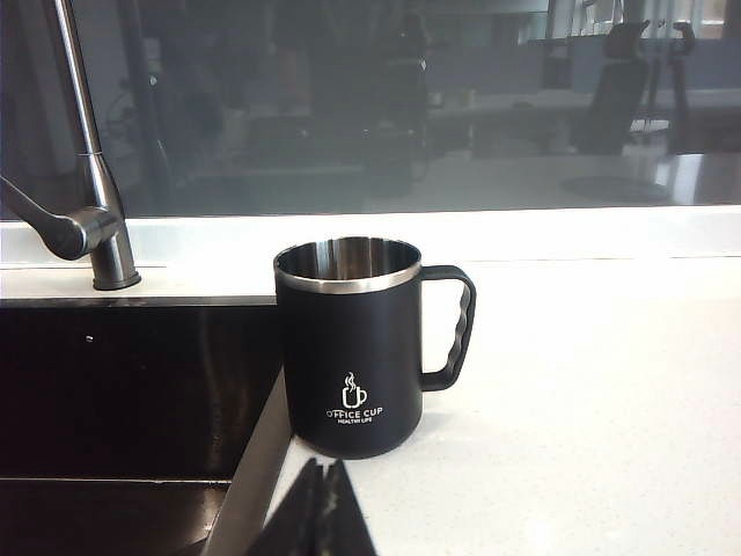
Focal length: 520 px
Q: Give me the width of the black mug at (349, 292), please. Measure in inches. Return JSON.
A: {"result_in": 4.4}
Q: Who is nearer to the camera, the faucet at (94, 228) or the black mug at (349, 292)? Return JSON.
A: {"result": "black mug"}
